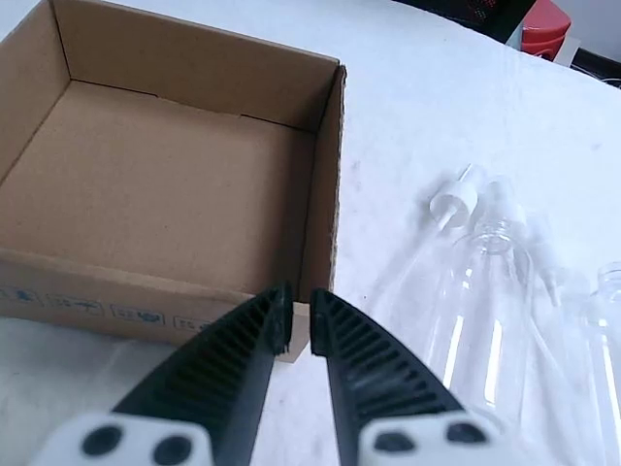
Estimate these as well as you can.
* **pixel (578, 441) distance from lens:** 0.226 m
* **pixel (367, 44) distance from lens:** 0.416 m
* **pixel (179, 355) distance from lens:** 0.103 m
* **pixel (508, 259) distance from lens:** 0.286 m
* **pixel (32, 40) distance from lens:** 0.243 m
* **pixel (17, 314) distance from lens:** 0.192 m
